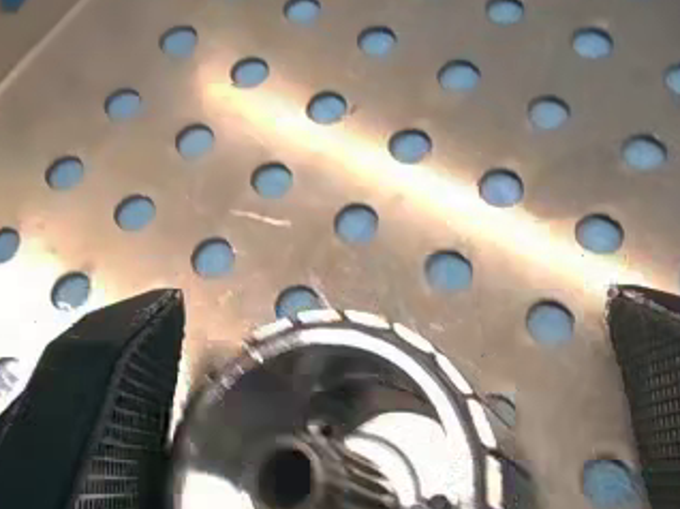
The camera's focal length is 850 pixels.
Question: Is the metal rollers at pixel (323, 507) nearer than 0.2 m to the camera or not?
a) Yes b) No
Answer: a

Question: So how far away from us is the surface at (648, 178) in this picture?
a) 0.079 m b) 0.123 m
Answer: b

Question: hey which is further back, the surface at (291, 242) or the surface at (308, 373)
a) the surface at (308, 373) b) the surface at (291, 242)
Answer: b

